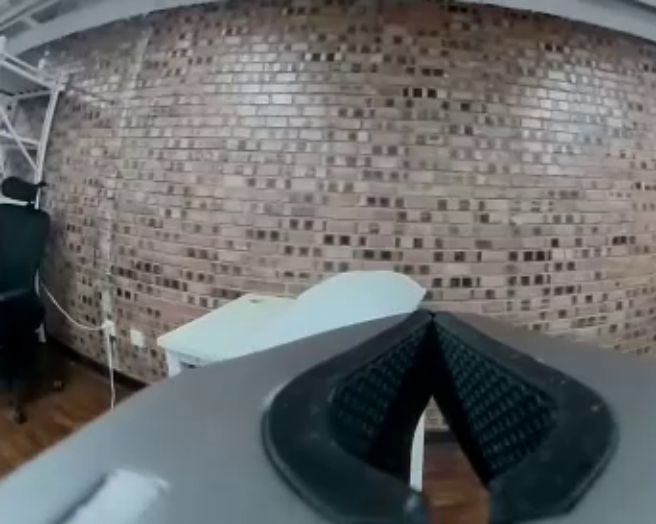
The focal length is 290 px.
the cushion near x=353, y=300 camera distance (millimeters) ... 877
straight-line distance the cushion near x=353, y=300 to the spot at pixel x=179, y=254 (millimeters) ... 1098
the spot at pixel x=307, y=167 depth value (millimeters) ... 1336
